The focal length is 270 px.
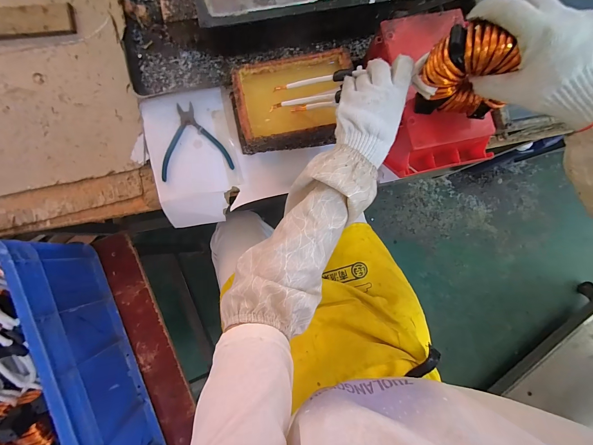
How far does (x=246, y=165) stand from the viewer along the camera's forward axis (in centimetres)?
49.4

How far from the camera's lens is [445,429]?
0.222 m

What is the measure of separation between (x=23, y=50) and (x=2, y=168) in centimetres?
22.9

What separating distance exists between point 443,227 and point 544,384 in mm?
754

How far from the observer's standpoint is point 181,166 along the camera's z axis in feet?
1.588

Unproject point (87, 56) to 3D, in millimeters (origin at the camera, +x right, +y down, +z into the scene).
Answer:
(-404, -321, 516)

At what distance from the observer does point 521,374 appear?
3.955 ft

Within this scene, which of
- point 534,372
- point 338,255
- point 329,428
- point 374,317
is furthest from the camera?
point 534,372

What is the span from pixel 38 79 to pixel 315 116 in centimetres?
53.0

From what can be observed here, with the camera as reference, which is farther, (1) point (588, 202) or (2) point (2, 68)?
(2) point (2, 68)

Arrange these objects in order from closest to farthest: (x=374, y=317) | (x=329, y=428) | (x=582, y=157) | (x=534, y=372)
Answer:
1. (x=329, y=428)
2. (x=582, y=157)
3. (x=374, y=317)
4. (x=534, y=372)

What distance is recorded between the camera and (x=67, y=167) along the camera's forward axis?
0.501m

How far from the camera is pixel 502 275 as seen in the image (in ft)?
4.299

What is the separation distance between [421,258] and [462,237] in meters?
0.233

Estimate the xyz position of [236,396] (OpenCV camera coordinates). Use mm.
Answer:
(-47, 138, 213)

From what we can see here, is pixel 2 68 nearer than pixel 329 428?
No

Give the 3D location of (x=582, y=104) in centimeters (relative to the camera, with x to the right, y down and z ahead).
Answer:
(26.7, -11.0, 24.8)

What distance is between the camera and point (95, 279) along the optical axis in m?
0.560

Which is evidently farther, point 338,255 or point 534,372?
point 534,372

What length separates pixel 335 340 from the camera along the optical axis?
438mm

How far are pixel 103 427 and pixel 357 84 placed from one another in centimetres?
64.9

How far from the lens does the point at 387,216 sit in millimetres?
1296

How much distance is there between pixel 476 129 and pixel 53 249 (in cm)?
74.6
